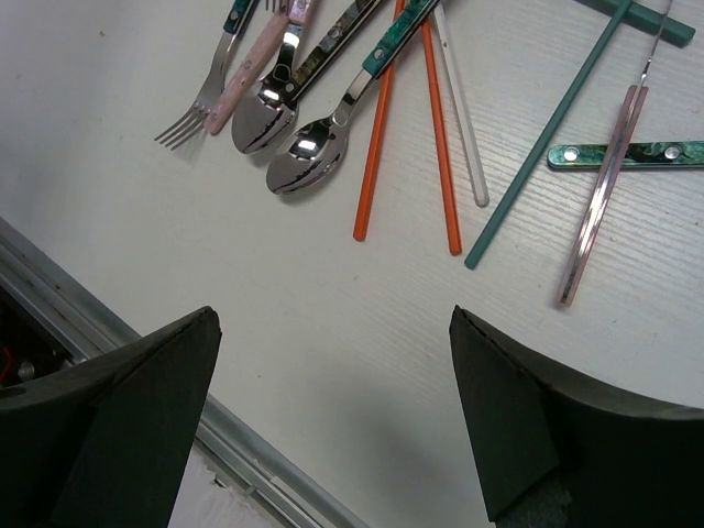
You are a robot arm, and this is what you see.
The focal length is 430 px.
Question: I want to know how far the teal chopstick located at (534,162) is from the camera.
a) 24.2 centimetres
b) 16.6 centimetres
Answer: a

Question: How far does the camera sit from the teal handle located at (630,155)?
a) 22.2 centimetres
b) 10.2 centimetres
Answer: a

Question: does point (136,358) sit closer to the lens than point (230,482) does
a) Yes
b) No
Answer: a

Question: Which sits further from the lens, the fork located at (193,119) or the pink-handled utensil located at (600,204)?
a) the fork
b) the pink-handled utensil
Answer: a

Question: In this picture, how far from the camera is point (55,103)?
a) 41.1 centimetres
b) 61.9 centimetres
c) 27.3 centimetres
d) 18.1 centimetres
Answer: a

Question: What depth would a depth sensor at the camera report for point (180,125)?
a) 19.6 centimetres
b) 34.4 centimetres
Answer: b

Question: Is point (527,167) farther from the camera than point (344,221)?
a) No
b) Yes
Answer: a

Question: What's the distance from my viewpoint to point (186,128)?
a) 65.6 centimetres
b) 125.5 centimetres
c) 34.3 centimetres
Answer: c

